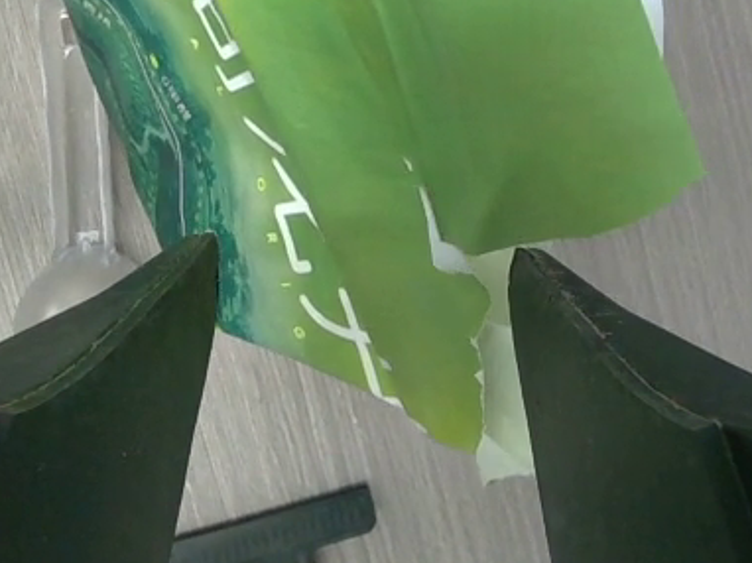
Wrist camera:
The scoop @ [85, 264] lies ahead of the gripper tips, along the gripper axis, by 4.3 inches.
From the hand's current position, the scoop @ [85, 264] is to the left.
